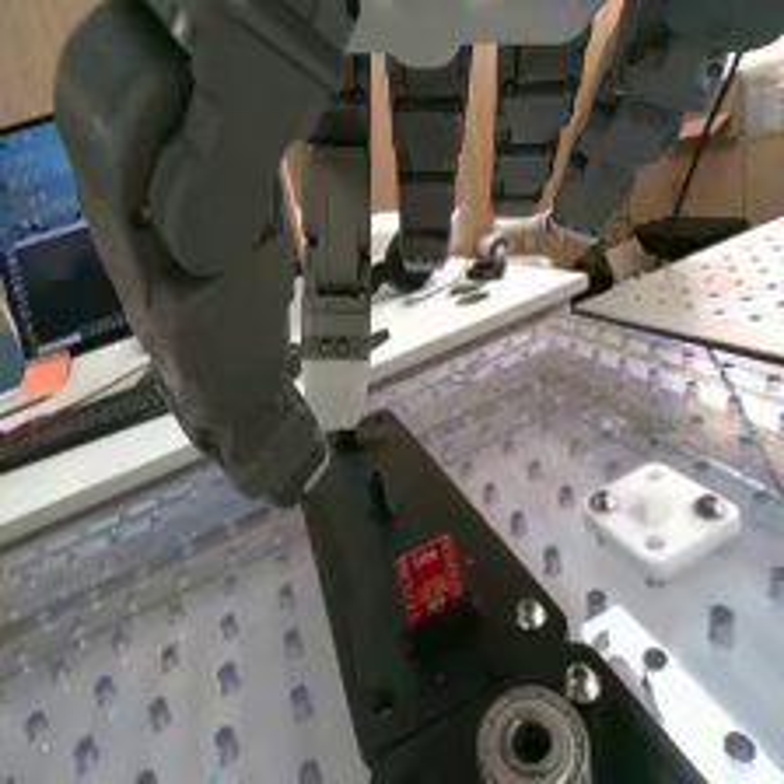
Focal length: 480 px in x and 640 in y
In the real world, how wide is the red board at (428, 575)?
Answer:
21 millimetres.
